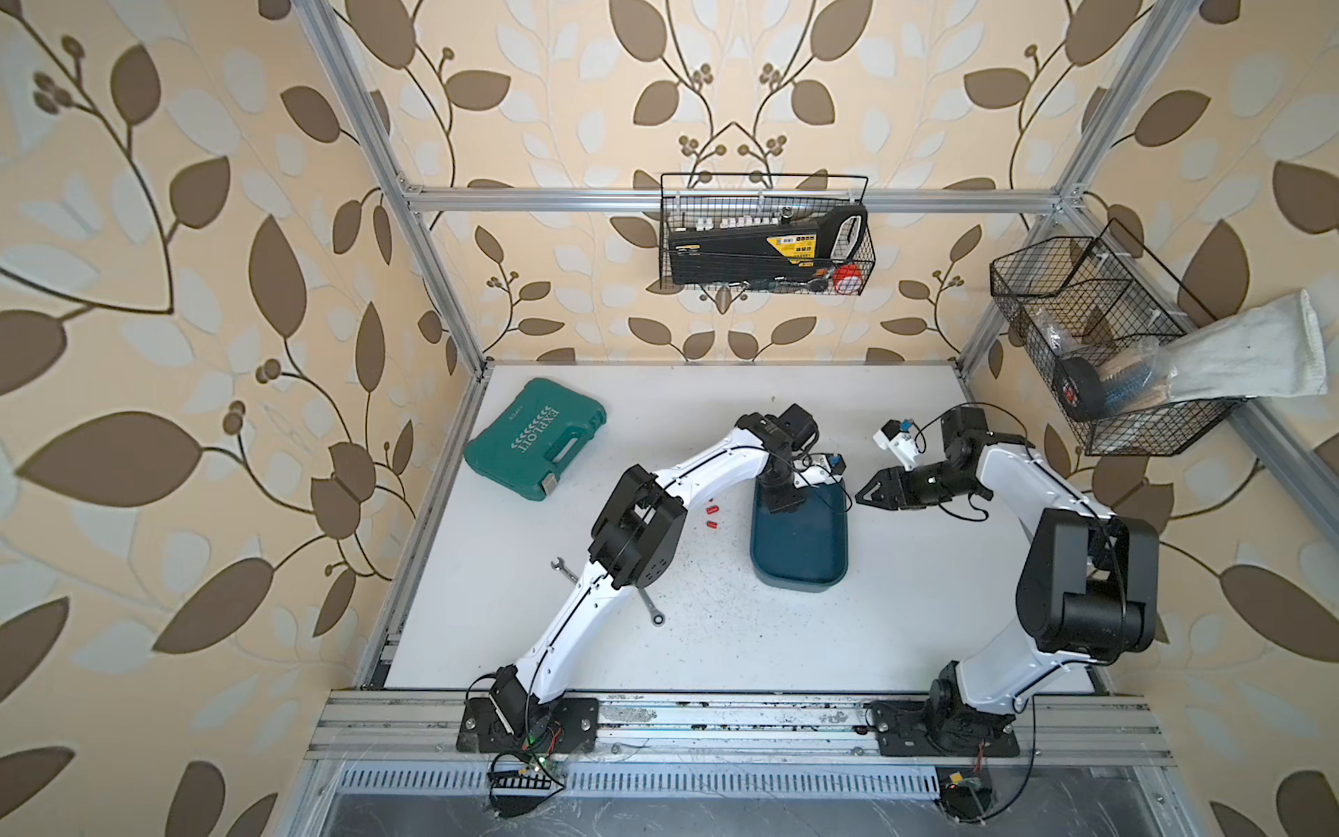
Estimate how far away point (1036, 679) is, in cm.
55.1
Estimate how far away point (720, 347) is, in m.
1.236
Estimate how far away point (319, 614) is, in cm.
76.2
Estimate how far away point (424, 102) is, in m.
0.831
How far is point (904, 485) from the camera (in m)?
0.803
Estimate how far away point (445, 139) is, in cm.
87.3
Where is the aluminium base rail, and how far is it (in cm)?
(633, 734), 75.6 cm
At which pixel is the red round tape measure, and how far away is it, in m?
(848, 279), 0.881 m
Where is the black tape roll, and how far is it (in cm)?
(1078, 387), 67.9 cm
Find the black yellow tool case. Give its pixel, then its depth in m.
(731, 256), 0.848 m
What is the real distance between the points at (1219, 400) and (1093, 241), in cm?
34.2
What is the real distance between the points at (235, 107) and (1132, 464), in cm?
131.5
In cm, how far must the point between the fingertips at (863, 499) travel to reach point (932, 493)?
13.3
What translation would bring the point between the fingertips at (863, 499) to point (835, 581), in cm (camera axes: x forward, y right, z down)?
-6.1, -6.6, 12.4
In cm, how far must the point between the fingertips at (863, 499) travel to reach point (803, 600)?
20.4
